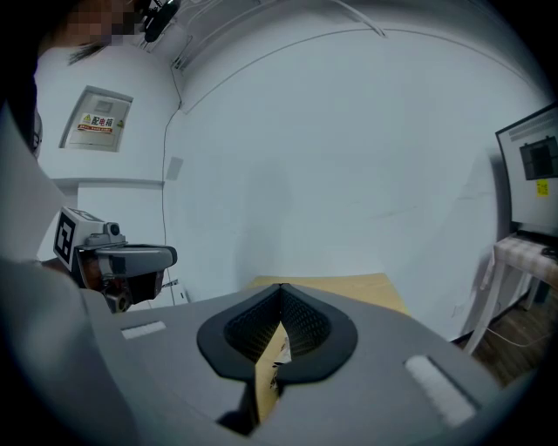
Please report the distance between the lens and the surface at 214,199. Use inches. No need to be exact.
30
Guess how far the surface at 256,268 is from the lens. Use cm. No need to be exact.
67
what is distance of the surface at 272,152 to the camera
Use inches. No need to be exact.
23
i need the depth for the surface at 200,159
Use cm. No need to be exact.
79
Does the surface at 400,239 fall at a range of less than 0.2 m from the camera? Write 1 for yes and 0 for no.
0
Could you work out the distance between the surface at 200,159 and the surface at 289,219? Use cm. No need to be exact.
75
